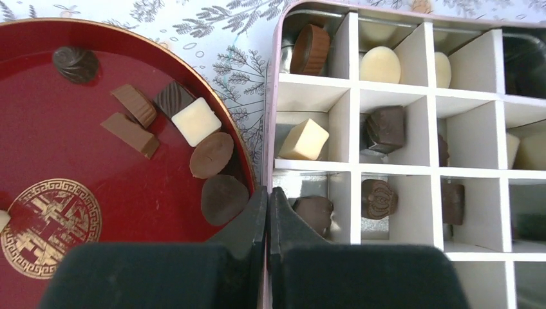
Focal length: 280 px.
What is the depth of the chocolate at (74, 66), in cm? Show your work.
Physical size ≈ 2.5 cm
Edge pixels: (71, 82), (78, 47)
Size in pixels = √((78 - 71)² + (82 - 47)²) = 36 px
Depth = focal length · physical size / size in pixels = 280 · 2.5 / 36 = 19.4 cm
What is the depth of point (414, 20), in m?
0.162
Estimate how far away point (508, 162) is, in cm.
17.4
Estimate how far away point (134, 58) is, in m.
0.204
